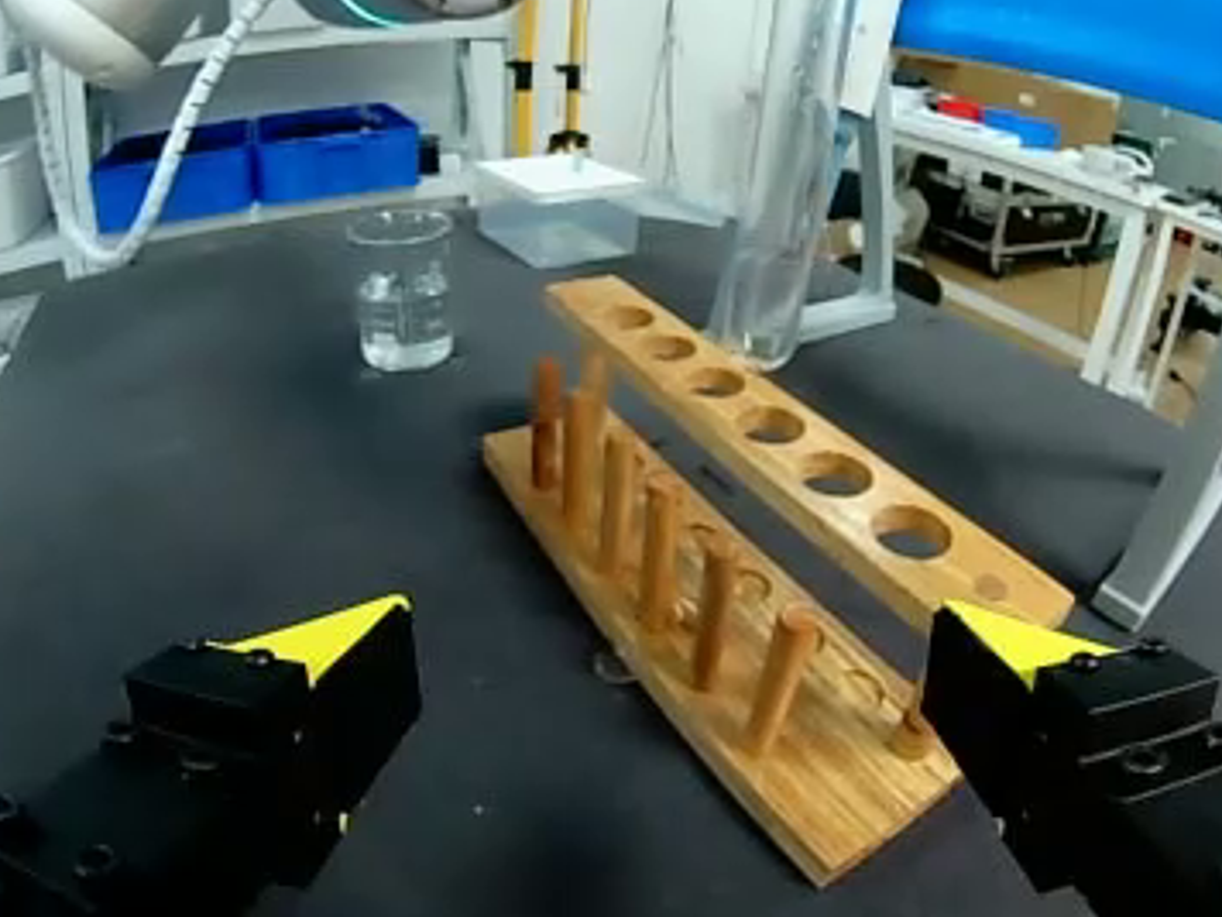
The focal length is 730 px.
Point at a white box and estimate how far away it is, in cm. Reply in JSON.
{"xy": [561, 200], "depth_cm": 55.7}
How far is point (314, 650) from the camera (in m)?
0.078
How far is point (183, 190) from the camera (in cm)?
135.3
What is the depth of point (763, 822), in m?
0.176
